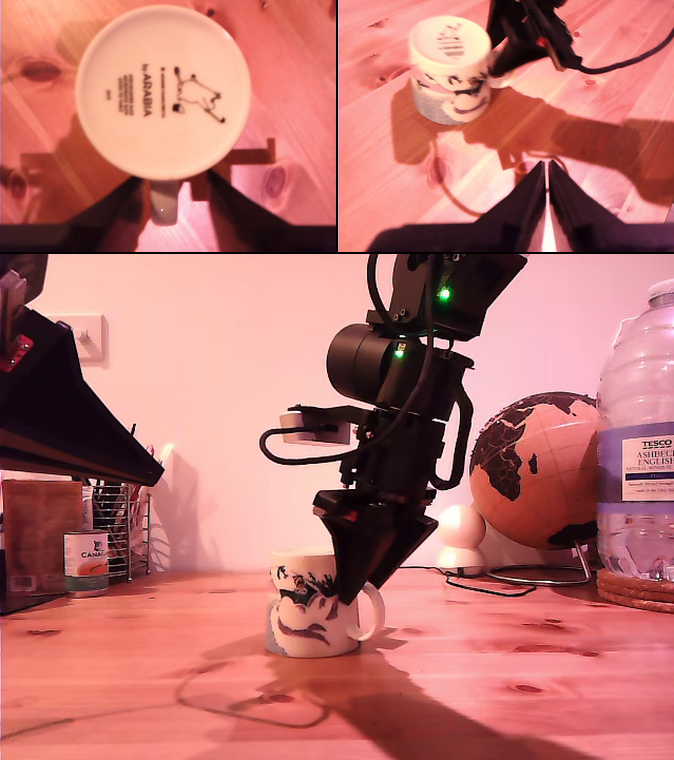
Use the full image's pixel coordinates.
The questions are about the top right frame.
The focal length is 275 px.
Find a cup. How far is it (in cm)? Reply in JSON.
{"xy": [451, 72], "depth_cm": 24.1}
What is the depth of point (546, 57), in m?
0.262
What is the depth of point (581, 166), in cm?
30.0
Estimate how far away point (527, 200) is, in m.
0.092
